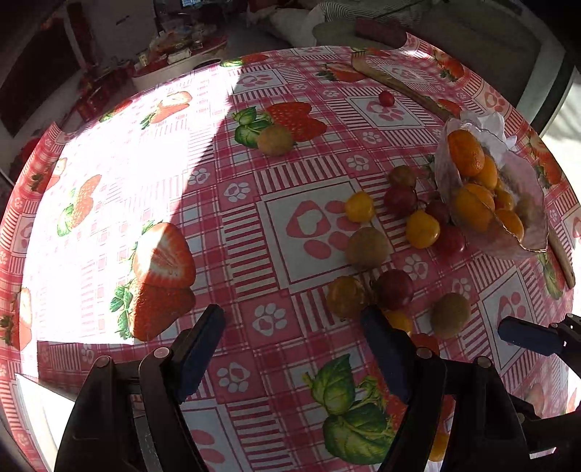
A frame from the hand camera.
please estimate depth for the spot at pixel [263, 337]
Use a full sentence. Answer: The estimated depth of the spot at pixel [263, 337] from the camera is 4.5 inches.
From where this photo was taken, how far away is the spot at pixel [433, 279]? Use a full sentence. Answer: The spot at pixel [433, 279] appears at a camera distance of 4.9 inches.
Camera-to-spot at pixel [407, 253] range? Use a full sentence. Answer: Looking through the camera, the spot at pixel [407, 253] is about 5.2 inches away.
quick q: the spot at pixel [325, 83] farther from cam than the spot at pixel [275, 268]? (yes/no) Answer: yes
